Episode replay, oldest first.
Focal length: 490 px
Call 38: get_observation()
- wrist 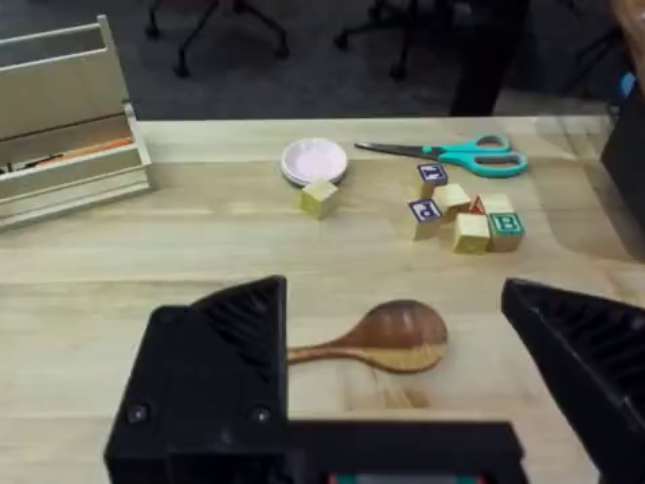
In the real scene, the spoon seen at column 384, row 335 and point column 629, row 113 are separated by 35.0 cm, point to point.
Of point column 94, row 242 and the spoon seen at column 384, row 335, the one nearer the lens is the spoon seen at column 384, row 335.
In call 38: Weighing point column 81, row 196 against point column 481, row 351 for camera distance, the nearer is point column 481, row 351.
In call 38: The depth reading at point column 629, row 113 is 53.2 cm.
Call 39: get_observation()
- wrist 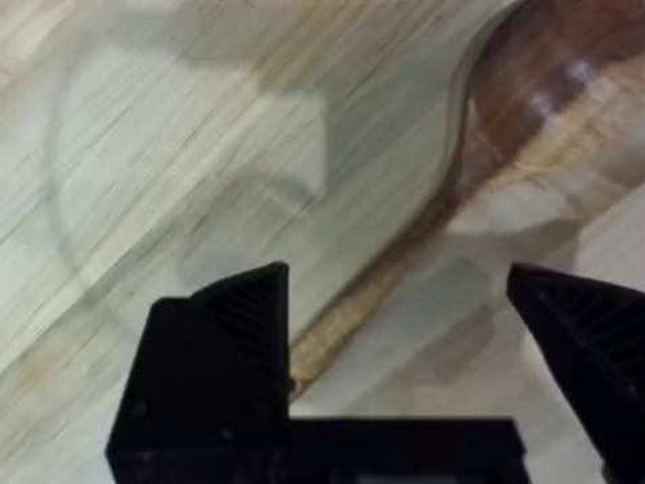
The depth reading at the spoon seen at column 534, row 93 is 21.6 cm.
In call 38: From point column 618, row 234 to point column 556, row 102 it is 182.0 cm.
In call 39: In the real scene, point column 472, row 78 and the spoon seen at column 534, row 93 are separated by 2.8 cm, point to point.
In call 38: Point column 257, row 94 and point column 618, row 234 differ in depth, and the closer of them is point column 618, row 234.
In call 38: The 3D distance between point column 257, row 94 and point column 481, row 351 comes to 204.9 cm.
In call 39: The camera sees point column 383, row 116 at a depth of 22.8 cm.
